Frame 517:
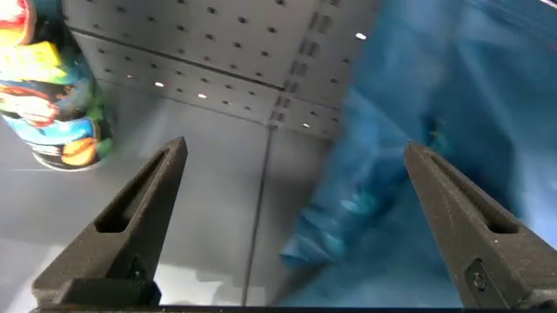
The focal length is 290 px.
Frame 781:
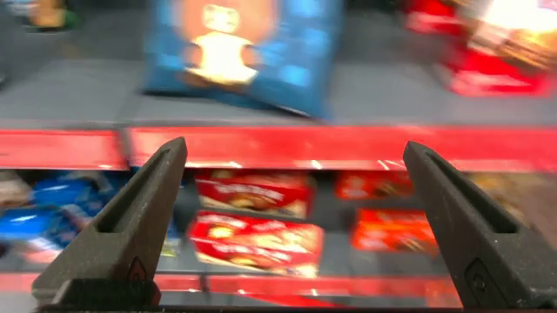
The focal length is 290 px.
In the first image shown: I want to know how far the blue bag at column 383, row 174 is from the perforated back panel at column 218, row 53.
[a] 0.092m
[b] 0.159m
b
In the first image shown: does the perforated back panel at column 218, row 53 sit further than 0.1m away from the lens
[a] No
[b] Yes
b
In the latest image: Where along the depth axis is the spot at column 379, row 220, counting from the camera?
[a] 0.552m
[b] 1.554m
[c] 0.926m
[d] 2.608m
a
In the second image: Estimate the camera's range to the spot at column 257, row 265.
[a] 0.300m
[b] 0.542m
b
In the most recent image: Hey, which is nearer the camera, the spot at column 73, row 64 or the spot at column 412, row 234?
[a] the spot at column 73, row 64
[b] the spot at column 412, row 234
a
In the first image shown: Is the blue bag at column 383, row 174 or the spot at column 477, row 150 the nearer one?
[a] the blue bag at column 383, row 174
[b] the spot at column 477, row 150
b
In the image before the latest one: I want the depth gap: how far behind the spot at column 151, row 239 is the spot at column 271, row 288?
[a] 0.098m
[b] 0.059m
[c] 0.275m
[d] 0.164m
d
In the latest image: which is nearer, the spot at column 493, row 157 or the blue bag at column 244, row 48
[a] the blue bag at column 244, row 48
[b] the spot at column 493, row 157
a
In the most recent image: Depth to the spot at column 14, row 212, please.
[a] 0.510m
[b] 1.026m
a
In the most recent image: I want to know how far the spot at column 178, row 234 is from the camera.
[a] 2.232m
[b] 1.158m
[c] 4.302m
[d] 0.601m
d
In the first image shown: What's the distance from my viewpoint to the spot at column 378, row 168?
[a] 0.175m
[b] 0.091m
a
